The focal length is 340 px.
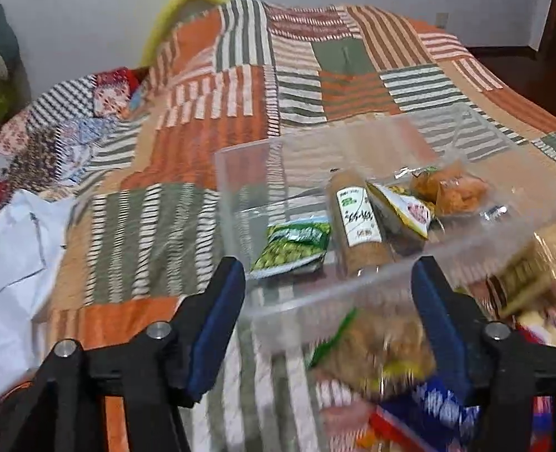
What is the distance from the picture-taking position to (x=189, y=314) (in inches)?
3.51

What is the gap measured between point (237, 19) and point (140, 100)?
26.4cm

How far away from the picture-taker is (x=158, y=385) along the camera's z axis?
0.07 m

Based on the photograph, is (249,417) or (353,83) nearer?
(249,417)

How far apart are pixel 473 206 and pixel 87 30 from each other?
5.253 ft

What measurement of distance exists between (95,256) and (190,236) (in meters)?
0.11

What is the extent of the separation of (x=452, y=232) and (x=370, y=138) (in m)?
0.12

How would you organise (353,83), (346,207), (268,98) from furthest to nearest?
1. (353,83)
2. (268,98)
3. (346,207)

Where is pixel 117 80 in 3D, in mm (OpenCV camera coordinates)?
(-457, -376, 805)

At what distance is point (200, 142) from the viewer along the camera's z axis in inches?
17.52

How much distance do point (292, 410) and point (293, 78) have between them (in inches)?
18.80

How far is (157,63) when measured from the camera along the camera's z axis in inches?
26.68

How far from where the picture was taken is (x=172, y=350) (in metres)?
0.08

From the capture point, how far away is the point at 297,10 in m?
0.65

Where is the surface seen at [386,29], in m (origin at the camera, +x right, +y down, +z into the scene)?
(0.220, -0.411, 0.604)

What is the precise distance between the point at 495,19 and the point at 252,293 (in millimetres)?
2174

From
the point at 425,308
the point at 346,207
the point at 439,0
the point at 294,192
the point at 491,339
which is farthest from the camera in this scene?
the point at 439,0

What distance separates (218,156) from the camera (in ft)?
0.92

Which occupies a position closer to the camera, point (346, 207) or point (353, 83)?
point (346, 207)

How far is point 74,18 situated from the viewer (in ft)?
3.60

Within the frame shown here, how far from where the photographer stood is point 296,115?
49.6 cm

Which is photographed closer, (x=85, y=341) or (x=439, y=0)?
(x=85, y=341)

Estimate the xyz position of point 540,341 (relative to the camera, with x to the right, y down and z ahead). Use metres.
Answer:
(0.175, 0.089, 0.177)
